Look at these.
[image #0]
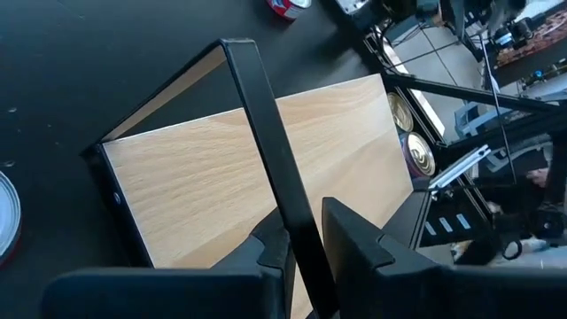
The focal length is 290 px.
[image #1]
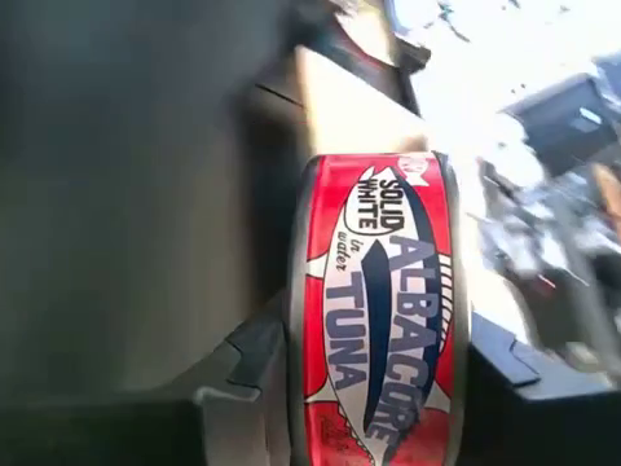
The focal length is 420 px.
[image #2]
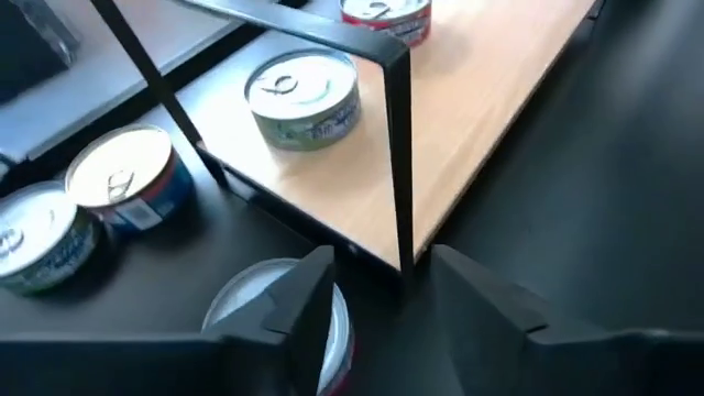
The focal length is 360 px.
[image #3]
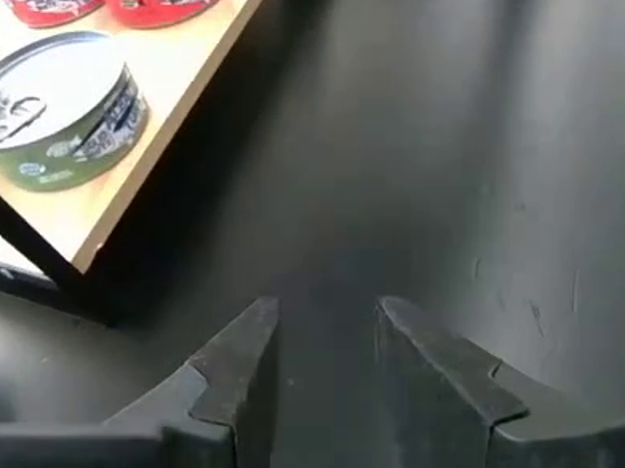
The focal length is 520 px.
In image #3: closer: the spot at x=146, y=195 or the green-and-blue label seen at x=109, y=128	green-and-blue label seen at x=109, y=128
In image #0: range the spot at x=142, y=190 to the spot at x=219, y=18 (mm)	292
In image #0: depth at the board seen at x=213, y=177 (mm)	249
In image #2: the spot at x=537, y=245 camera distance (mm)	251
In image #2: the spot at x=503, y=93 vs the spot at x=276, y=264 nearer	spot at x=276, y=264
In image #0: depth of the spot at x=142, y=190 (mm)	214
